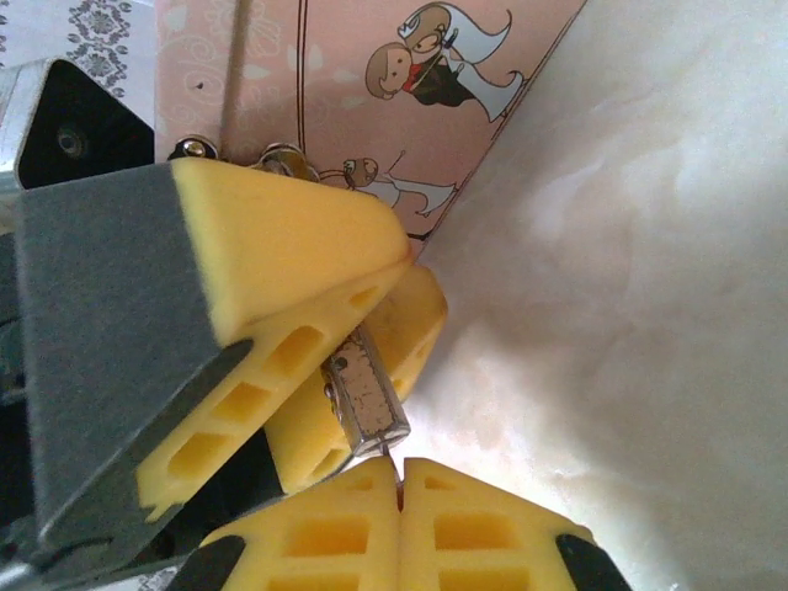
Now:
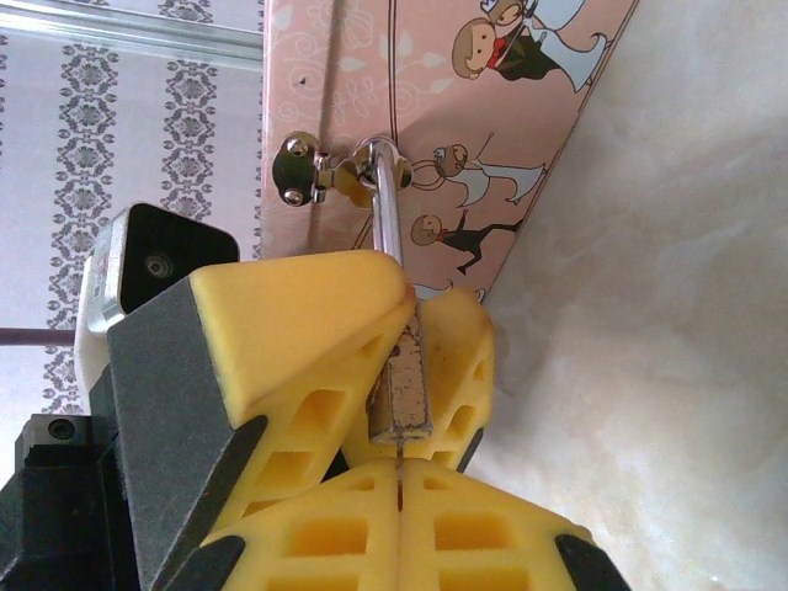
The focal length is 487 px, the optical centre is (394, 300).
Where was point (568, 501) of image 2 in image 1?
[450, 427]
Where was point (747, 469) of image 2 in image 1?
[589, 375]
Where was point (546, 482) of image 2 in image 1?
[432, 412]
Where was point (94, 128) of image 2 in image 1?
out of view
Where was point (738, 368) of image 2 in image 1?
[588, 288]
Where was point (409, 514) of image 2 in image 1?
on the gripper
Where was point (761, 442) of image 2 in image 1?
[600, 350]
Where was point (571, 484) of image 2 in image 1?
[454, 411]
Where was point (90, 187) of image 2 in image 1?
out of view
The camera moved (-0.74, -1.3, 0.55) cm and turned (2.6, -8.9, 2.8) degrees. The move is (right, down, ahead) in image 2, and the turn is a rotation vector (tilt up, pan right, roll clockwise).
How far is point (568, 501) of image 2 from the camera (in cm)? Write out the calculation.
Match in image 1: (450, 427)
Lens distortion: small
Without the rotation = (450, 427) rotated by (-2.6, 8.9, -2.8) degrees = (537, 450)
Parallax in y = 450 - 501 = -51 px
Pixels from centre = 450 - 300 = 150 px
Depth = (focal length * move down - pixels from centre * move ahead) / parallax = (487 * (-1.3) - 150 * 0.55) / (-51) = (-633.1 - 82.5) / (-51) = -715.6 / (-51) = 14.0 cm
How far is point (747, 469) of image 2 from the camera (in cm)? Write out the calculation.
Match in image 1: (589, 375)
Lens distortion: small
Without the rotation = (589, 375) rotated by (-2.6, 8.9, -2.8) degrees = (690, 392)
Parallax in y = 392 - 469 = -77 px
Pixels from centre = 392 - 300 = 92 px
Depth = (focal length * move down - pixels from centre * move ahead) / parallax = (487 * (-1.3) - 92 * 0.55) / (-77) = (-633.1 - 50.6) / (-77) = -683.7 / (-77) = 8.9 cm
